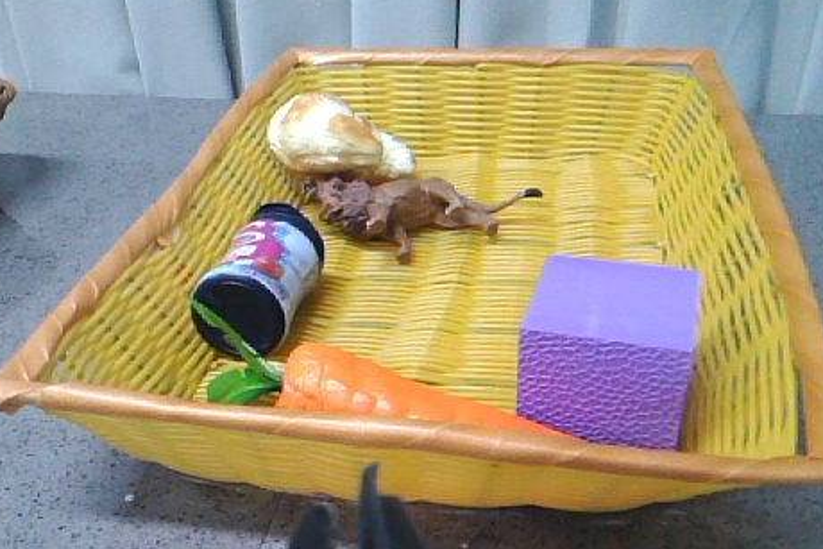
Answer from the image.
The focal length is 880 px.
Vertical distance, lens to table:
251 millimeters
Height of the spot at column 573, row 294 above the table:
73 millimeters
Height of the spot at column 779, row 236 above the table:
72 millimeters
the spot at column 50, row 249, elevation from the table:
0 millimeters
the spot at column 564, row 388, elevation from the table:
49 millimeters
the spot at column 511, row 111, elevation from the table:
45 millimeters
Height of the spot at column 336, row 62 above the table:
76 millimeters
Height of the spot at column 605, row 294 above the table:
73 millimeters
